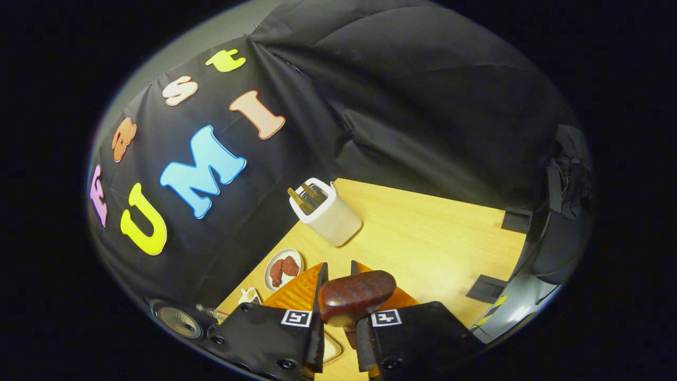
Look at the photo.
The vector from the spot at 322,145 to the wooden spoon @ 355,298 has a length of 89 cm.
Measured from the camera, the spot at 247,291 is 51 cm away.
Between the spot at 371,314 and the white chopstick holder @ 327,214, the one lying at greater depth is the white chopstick holder @ 327,214.
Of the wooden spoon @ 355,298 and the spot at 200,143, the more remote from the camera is the spot at 200,143.
